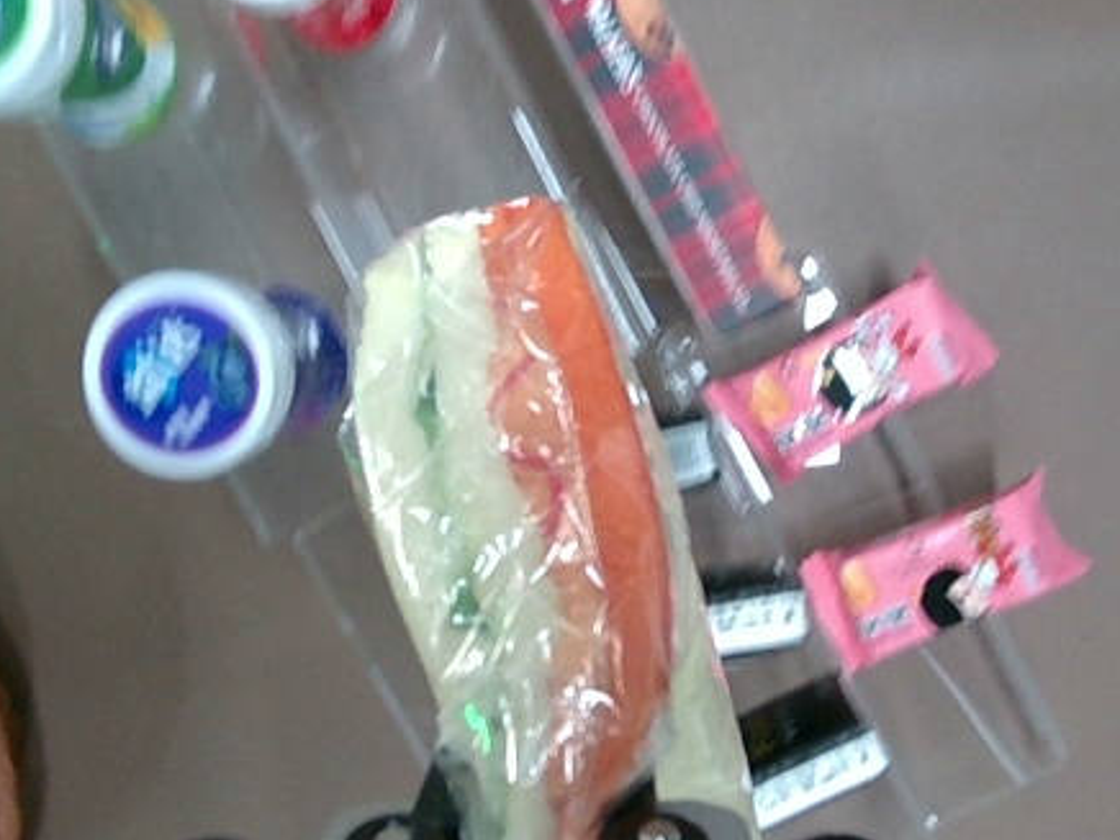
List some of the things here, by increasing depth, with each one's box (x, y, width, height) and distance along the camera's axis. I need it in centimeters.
- white lid green container: [82, 270, 213, 210]; 27.3 cm
- pink snack packet: [704, 265, 293, 215]; 44.1 cm
- pink snack packet: [799, 470, 290, 206]; 45.3 cm

